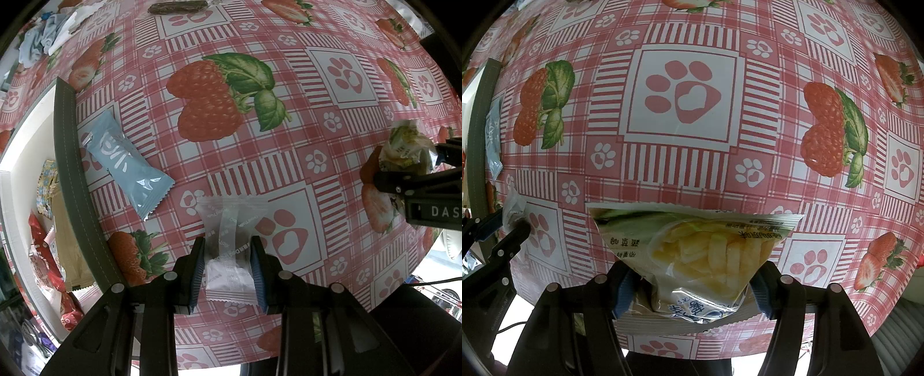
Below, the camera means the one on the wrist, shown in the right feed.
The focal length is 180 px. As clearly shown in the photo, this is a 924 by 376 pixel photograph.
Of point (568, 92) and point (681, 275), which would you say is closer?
point (681, 275)

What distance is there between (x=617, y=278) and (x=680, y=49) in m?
0.205

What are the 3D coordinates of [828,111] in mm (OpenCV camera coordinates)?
(164, -100, 150)

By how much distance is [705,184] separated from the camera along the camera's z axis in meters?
0.170

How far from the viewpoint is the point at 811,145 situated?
0.526 ft

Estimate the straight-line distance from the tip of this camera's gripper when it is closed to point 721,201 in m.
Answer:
0.060

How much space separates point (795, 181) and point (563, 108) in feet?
0.908

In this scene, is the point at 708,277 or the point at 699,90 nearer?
the point at 708,277

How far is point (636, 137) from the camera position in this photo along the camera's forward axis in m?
0.161

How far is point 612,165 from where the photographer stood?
0.544 feet

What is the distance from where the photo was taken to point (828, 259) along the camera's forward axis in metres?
0.192

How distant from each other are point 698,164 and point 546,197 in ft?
0.635

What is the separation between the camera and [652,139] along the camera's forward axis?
0.162 metres

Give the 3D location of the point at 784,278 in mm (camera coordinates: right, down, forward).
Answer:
(45, 41, 71)

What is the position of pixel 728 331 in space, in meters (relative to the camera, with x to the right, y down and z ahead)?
(0.056, 0.211, 0.210)

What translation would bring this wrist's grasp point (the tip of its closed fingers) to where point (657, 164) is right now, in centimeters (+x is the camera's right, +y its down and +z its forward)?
(-3.6, -6.5, 3.8)

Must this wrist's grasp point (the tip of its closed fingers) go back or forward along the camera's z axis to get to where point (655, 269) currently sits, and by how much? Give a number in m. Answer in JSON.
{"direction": "back", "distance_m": 0.052}

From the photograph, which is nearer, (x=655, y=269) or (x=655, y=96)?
(x=655, y=269)

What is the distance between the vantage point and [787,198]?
0.173m

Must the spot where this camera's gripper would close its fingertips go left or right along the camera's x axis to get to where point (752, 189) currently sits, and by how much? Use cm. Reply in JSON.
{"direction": "right", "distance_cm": 5.9}

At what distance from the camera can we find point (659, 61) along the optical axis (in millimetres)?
143

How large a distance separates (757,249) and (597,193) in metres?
0.163

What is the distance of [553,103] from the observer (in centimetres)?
14.5

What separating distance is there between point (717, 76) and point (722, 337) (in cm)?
35.1

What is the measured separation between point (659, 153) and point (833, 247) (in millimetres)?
261
